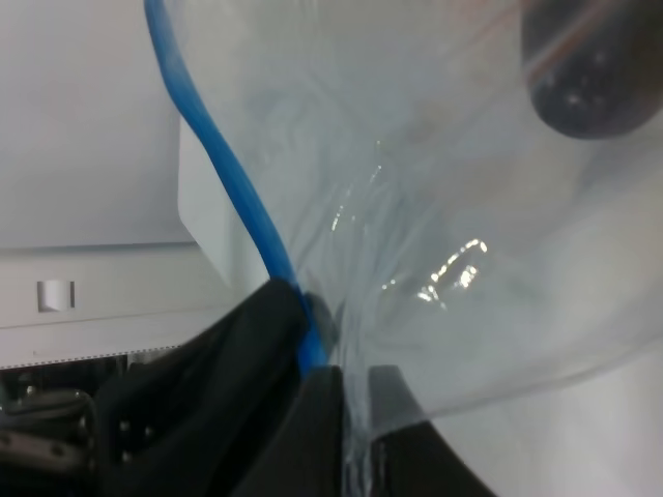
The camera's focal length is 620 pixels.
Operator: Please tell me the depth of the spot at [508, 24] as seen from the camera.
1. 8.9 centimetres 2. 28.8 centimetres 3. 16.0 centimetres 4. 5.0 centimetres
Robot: 2.
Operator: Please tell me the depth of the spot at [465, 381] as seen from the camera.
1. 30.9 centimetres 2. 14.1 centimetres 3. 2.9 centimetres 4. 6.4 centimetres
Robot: 1.
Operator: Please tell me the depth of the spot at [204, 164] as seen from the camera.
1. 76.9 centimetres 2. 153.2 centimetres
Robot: 1.
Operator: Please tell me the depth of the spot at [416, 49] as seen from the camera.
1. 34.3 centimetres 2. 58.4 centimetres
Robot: 1.
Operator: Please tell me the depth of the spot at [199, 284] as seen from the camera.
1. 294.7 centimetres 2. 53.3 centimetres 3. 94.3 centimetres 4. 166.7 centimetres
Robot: 4.
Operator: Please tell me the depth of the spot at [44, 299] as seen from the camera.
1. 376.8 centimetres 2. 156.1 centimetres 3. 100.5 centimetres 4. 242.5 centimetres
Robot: 2.
